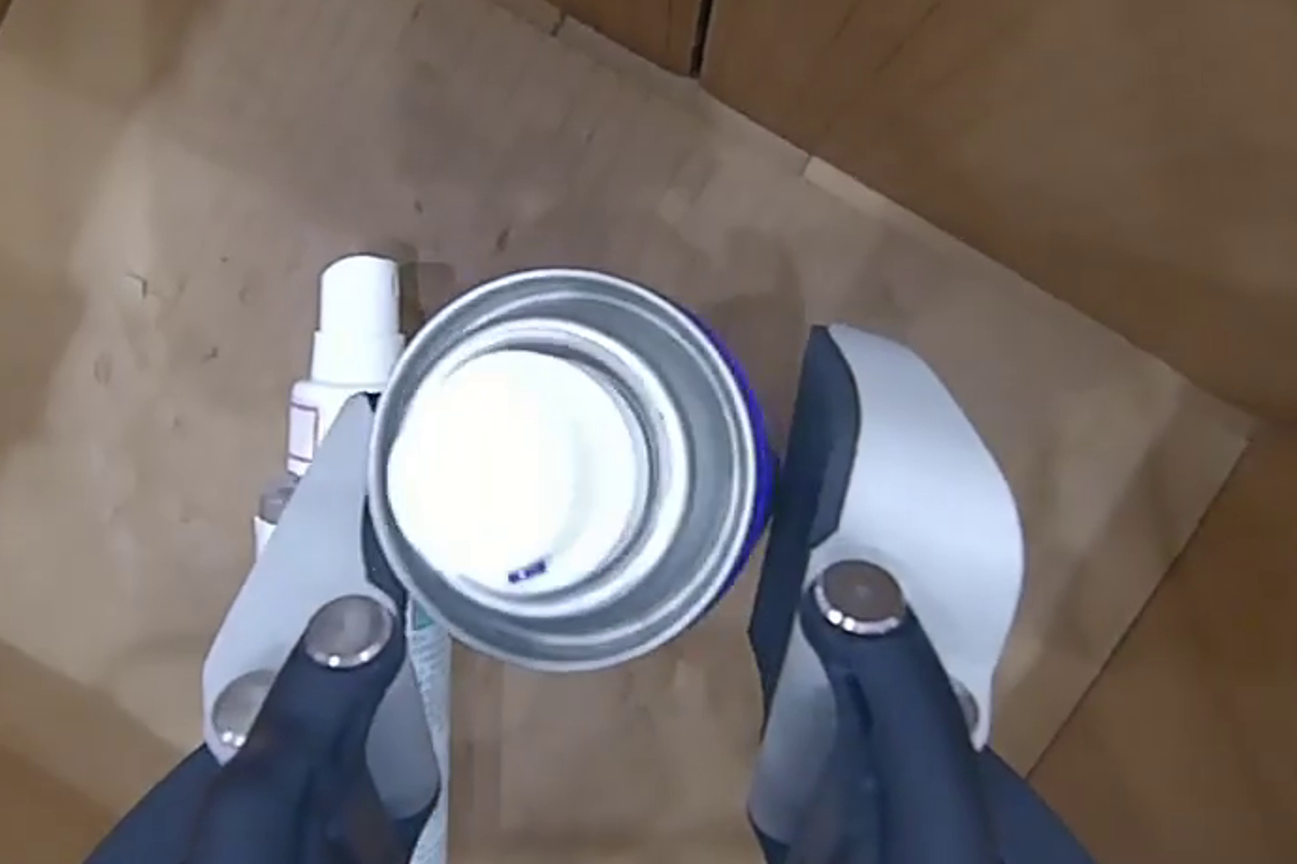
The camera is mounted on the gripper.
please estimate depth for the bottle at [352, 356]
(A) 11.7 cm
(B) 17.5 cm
B
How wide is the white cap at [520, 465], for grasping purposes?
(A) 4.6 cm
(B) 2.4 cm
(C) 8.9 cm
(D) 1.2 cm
B
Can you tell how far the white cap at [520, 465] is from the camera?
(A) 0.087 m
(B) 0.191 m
A
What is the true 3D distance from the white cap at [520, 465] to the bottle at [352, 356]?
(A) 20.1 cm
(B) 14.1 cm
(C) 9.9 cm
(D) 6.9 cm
C
